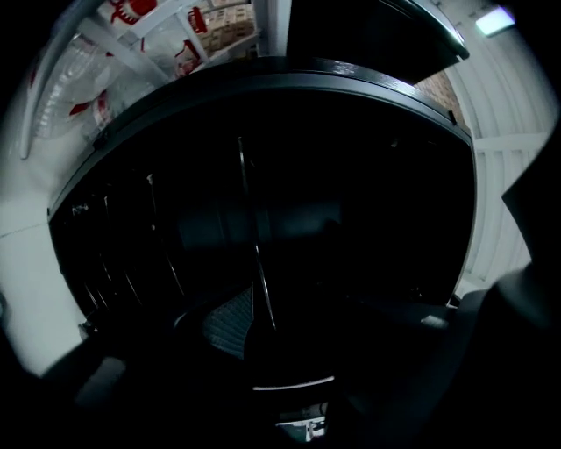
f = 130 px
Camera distance of the point at [272, 235]? Roughly is fine. Say it as you would aloud. thirty-nine centimetres
How far does the point at [317, 221] lie from the point of view of this shot? Roughly is fine. Say it as you would aloud. thirty-nine centimetres
Say how far the point at [317, 221] is from the point at [216, 232]. Roughly is fine. Say it as you would aloud. thirty-one centimetres
Say whether the point at [316, 231] is located less than 30 centimetres from the camera that shot this. no
